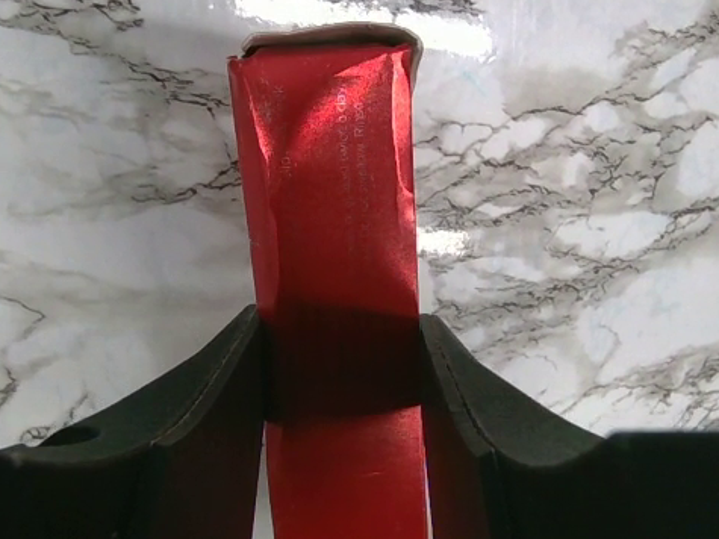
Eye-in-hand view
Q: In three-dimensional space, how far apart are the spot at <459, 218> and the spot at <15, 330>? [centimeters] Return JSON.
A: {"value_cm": 17.3}
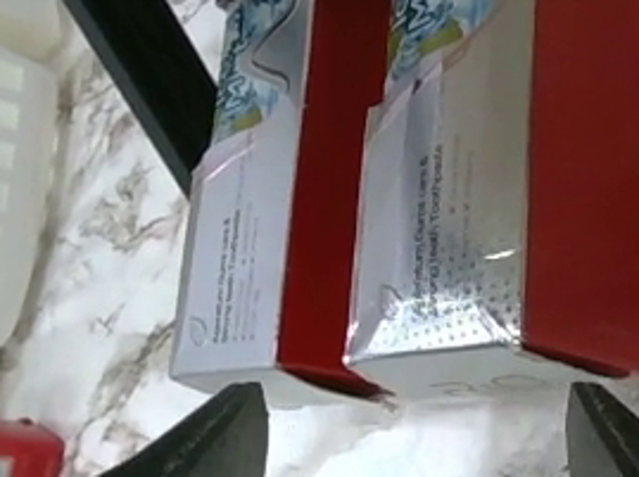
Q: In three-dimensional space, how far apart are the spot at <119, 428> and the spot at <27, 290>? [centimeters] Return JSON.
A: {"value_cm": 14.5}
